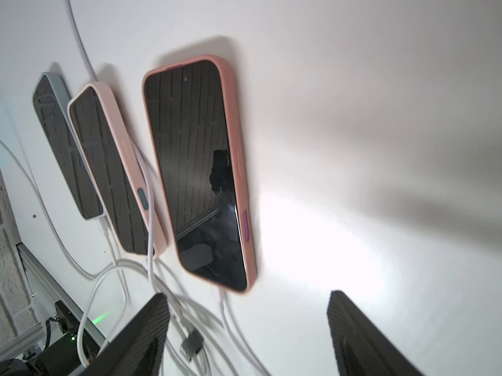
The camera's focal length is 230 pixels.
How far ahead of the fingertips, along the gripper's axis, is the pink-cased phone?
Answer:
7.5 cm
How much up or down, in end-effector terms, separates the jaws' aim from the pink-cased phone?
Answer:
2.0 cm up
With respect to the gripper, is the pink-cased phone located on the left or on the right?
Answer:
left
